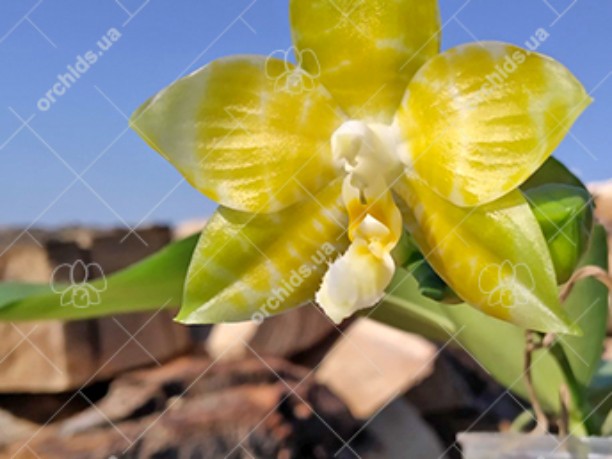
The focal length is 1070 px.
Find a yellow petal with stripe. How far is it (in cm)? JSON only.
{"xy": [362, 6], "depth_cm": 16.4}
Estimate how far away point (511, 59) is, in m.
0.151
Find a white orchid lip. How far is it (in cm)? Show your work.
Pixel: (363, 217)
Edge pixels: (353, 314), (374, 123)
Apparent size = sqrt((374 - 353)^2 + (314 - 123)^2) = 192 px
Real size: about 2.9 cm
Distance from the camera = focal length * real size / apparent size = 1070 * 2.9 / 192 = 16.2 cm
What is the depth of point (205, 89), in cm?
15.6
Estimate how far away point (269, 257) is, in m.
0.165
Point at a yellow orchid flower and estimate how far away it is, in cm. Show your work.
Pixel: (367, 143)
Edge pixels: (132, 125), (552, 150)
Apparent size = sqrt((552 - 132)^2 + (150 - 125)^2) = 421 px
Real size: about 6.4 cm
Distance from the camera = focal length * real size / apparent size = 1070 * 6.4 / 421 = 16.3 cm
